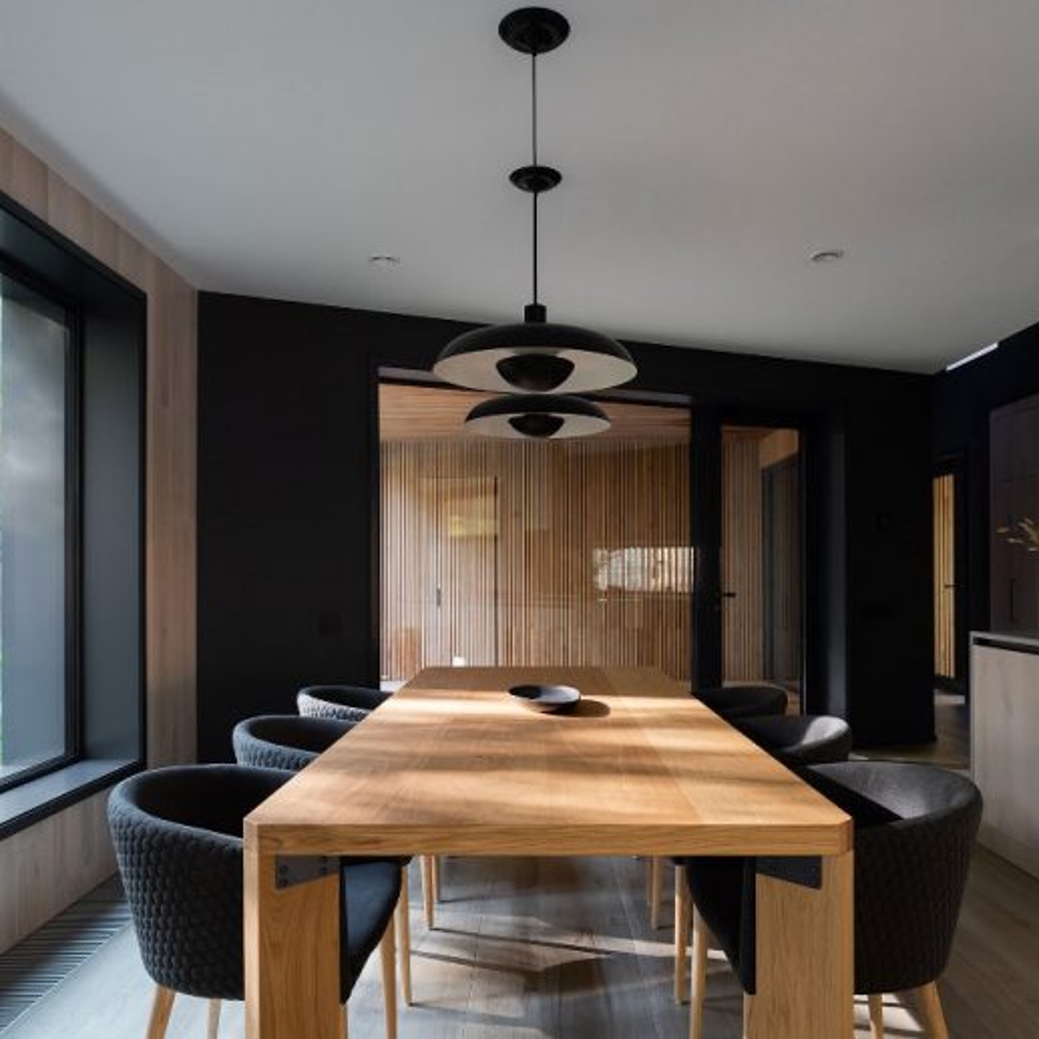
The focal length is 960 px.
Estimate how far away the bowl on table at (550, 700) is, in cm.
298.5
